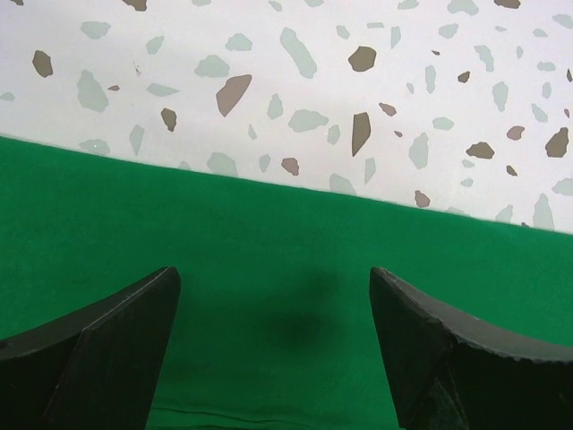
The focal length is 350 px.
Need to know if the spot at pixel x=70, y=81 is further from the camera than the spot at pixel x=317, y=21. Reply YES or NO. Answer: NO
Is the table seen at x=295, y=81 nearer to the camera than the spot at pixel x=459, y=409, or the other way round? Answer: The spot at pixel x=459, y=409 is closer to the camera.
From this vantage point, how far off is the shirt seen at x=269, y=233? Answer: That's 178 mm.
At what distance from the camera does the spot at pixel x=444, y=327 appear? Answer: Roughly 83 mm.
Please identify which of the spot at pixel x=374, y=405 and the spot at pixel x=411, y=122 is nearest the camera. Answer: The spot at pixel x=374, y=405 is in front.
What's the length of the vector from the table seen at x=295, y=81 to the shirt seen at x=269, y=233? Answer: It comes to 87 mm.
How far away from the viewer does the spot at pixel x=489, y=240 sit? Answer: Estimated at 200 mm.
